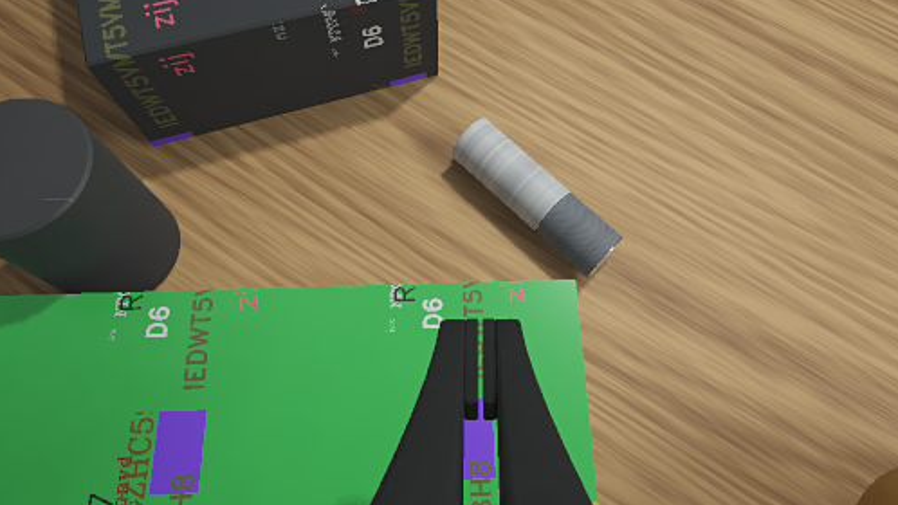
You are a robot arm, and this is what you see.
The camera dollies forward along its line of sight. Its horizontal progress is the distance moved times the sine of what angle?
Approximately 19 deg
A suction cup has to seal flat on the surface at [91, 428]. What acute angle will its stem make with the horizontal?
Approximately 90 deg
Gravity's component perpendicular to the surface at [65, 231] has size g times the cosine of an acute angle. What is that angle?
Approximately 90 deg
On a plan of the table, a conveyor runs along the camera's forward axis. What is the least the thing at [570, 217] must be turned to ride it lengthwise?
Approximately 46 deg
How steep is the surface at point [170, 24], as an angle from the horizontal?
Approximately 0 deg
